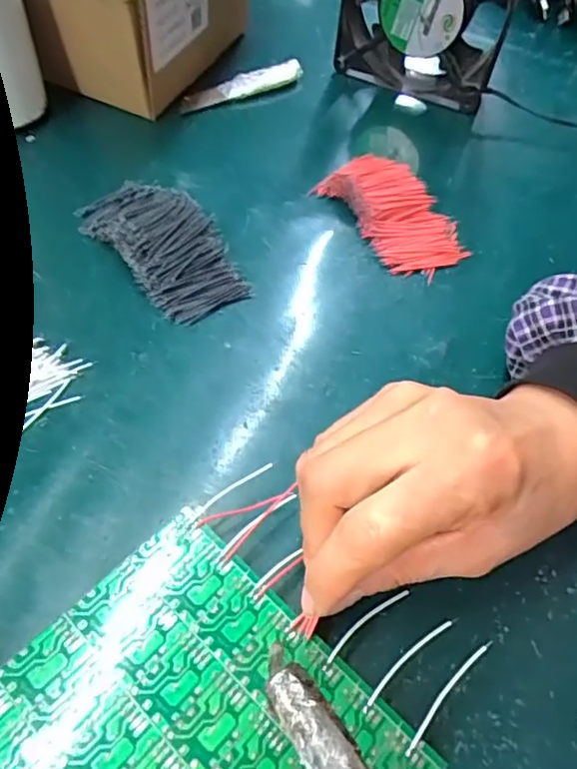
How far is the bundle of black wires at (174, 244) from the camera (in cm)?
33.3
